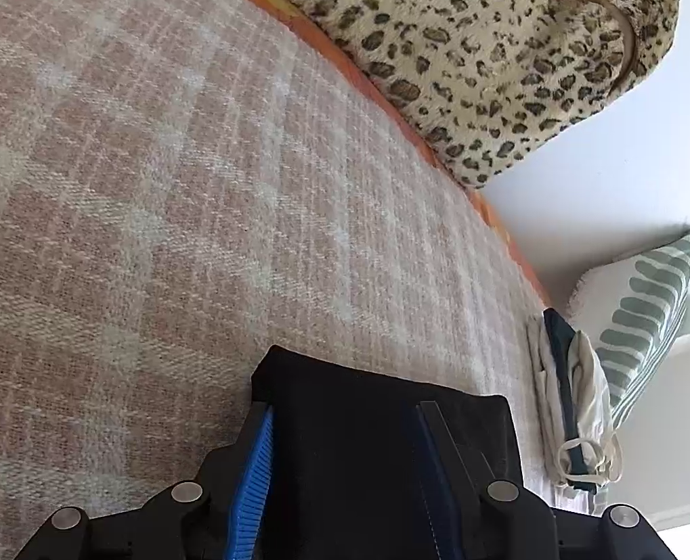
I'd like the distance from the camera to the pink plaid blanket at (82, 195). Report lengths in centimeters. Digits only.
10.3
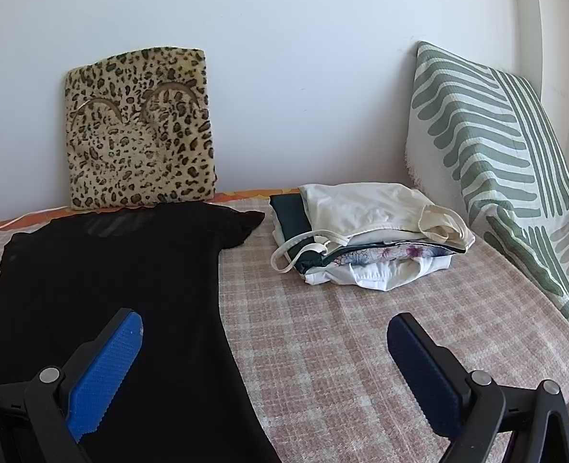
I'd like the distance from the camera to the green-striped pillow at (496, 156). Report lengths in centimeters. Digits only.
57.0
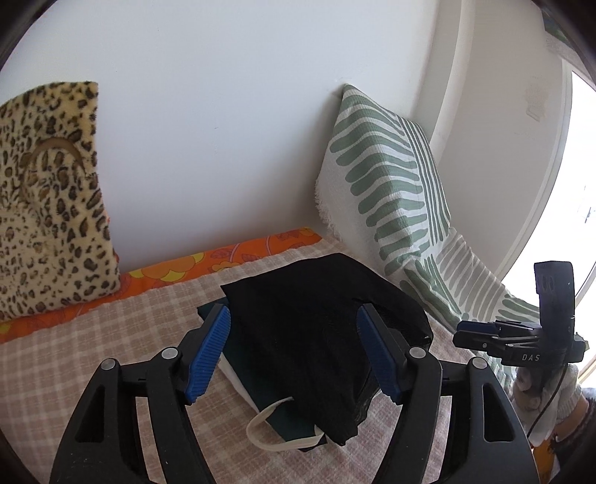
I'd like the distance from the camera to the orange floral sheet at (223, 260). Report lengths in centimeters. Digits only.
44.2
